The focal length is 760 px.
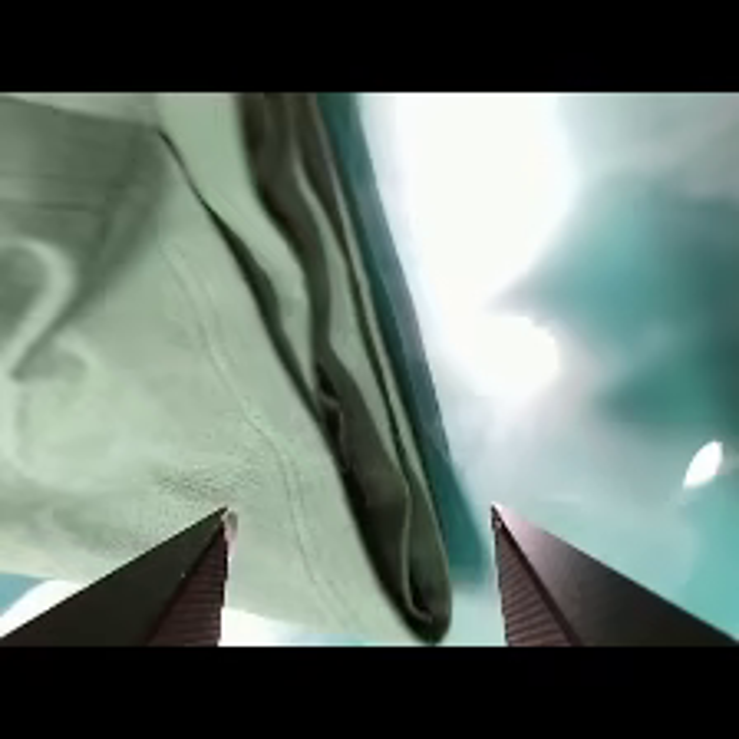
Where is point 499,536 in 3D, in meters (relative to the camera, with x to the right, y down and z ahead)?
(0.037, 0.026, 0.155)

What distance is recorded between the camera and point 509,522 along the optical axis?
0.153m

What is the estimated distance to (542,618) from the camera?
132mm

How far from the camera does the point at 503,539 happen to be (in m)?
0.151

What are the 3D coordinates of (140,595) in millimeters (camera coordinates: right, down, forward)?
(-29, 30, 123)

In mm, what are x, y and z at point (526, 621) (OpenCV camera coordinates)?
(38, 40, 141)

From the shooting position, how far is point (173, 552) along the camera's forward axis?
0.460ft

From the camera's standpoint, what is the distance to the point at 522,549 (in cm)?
14.0

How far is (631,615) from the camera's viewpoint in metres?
0.111

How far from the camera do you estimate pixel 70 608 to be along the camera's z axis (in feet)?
0.385

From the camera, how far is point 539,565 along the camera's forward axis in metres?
0.132

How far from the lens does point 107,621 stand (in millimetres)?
113
